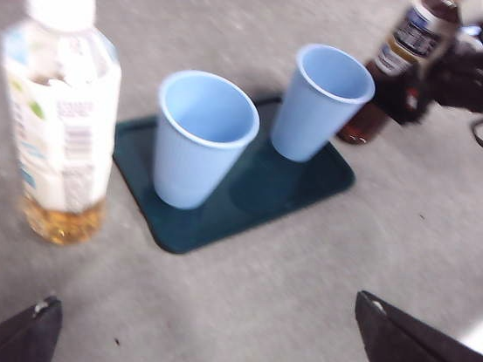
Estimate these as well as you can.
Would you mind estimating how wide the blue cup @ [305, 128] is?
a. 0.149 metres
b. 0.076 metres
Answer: b
